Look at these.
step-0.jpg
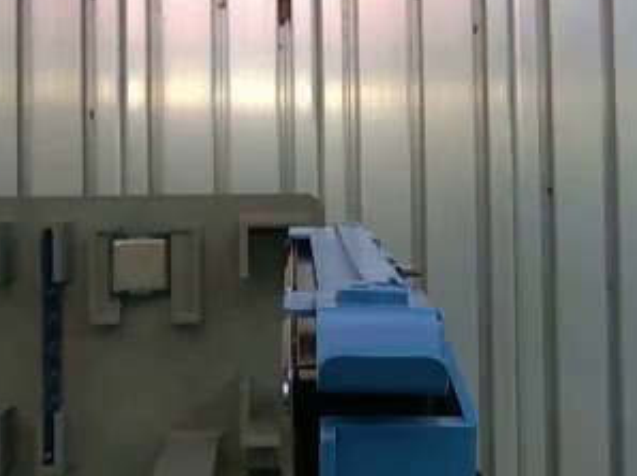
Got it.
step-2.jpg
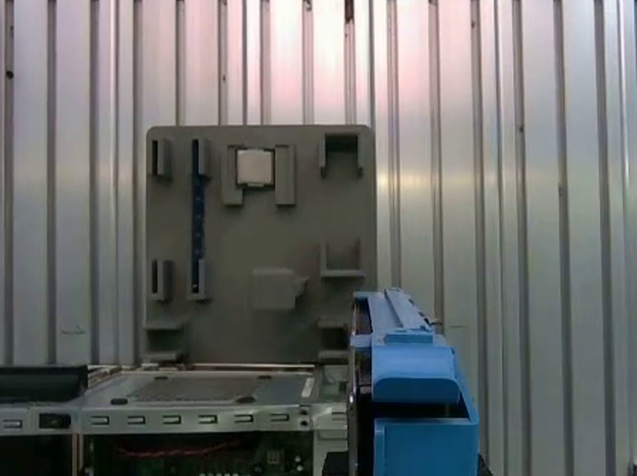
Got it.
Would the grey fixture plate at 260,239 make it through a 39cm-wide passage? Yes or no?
yes

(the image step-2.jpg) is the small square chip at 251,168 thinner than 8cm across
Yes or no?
yes

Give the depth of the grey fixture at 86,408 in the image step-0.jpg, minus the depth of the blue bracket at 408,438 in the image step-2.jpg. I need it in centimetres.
39.6cm

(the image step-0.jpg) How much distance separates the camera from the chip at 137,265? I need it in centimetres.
roughly 49.8cm

